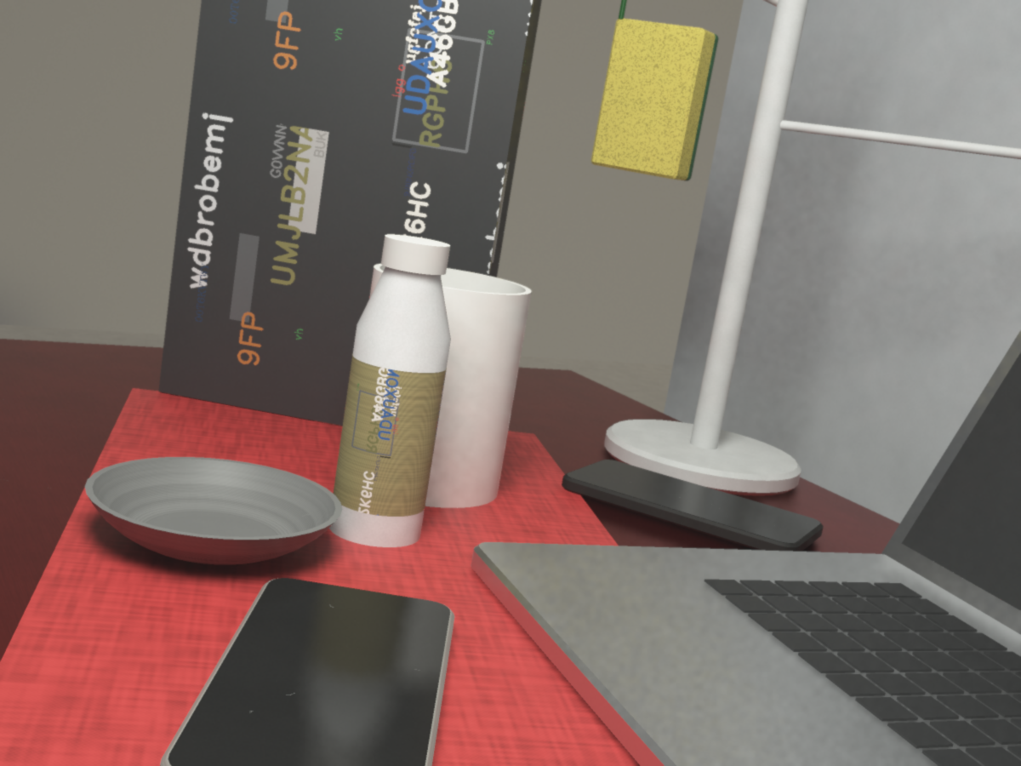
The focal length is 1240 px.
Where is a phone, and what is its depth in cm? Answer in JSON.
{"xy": [693, 506], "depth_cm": 69.5}
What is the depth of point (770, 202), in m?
1.066
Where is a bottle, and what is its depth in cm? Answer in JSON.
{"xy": [394, 397], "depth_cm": 55.7}
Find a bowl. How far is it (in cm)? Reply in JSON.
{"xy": [212, 508], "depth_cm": 57.1}
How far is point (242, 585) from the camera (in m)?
0.501
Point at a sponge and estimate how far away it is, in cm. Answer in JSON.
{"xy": [654, 98], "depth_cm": 82.6}
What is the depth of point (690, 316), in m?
1.154
